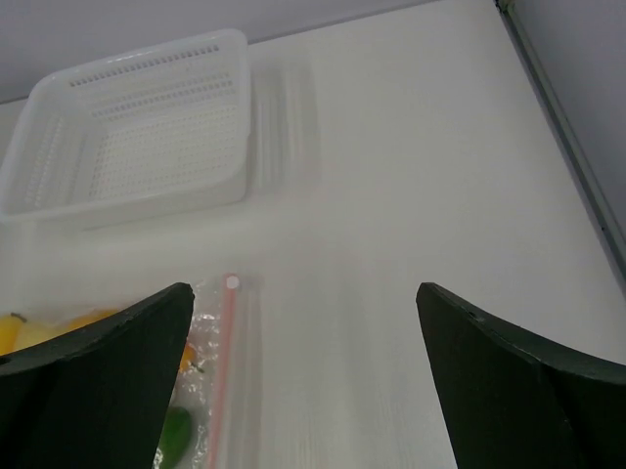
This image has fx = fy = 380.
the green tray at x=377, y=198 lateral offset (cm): not found
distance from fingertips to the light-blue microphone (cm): can't see any light-blue microphone
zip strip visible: true
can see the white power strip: false
